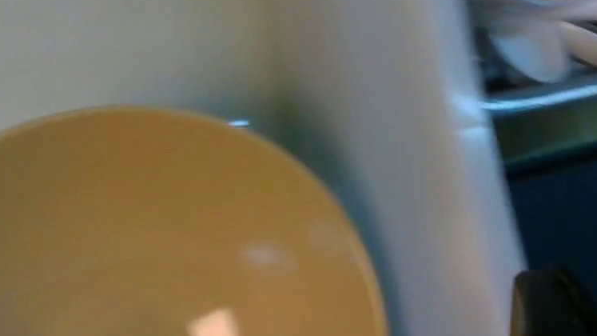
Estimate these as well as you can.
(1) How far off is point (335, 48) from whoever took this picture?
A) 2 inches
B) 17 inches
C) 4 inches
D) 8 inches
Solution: B
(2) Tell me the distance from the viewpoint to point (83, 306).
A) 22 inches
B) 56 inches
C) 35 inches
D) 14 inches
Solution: D
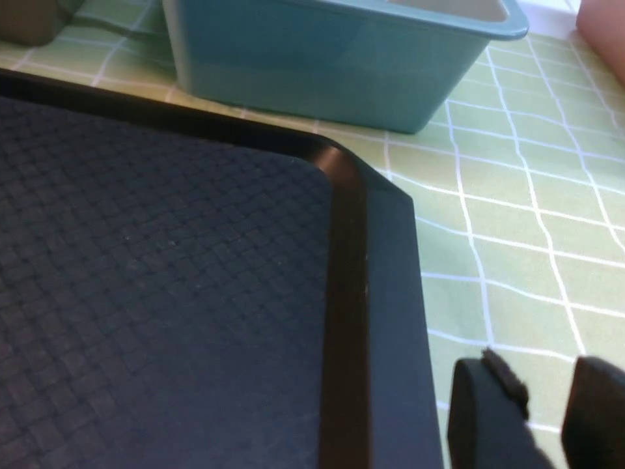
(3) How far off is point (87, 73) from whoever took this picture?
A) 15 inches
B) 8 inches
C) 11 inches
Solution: A
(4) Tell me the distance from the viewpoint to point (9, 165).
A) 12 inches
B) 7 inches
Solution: A
